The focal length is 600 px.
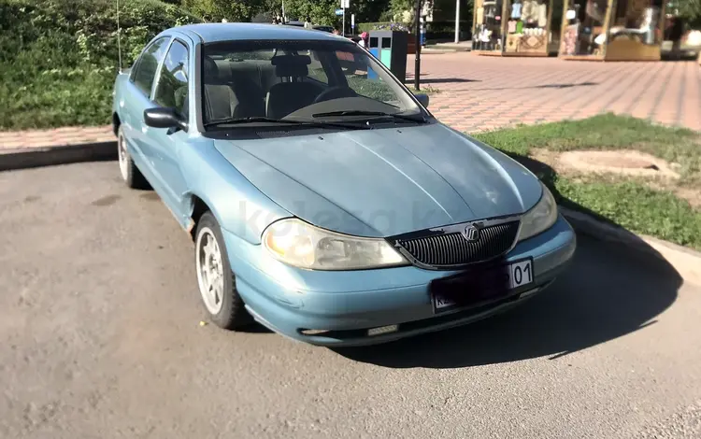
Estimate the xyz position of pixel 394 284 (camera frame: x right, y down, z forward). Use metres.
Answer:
(0.19, 0.28, 2.61)

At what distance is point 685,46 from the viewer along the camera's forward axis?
2233 cm

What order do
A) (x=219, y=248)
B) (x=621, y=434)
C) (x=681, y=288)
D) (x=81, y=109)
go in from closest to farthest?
(x=621, y=434), (x=219, y=248), (x=681, y=288), (x=81, y=109)

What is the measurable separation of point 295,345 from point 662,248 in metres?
2.69

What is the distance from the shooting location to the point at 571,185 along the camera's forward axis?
5.36 meters

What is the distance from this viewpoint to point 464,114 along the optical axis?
9258 mm

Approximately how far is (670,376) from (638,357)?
0.19 meters

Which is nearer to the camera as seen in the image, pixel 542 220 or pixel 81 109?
pixel 542 220

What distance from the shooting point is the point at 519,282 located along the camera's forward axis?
2900mm

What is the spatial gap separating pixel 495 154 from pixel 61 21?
1147 cm

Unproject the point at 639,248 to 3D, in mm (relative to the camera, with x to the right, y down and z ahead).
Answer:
(2089, 213, 4301)

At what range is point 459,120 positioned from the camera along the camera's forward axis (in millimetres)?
8695

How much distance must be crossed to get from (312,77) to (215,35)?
73cm

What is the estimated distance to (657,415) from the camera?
2652 mm

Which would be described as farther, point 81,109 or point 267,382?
point 81,109

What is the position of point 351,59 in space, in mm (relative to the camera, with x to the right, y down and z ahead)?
(11, -1203, 4469)

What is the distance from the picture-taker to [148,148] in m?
4.48

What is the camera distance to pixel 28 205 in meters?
5.29

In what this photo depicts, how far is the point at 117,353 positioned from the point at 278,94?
72.7 inches

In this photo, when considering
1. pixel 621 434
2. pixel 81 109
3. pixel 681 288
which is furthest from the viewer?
pixel 81 109

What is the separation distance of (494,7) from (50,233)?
24.8m

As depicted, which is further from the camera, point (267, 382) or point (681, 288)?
point (681, 288)

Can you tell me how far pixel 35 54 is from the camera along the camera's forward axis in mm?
10414
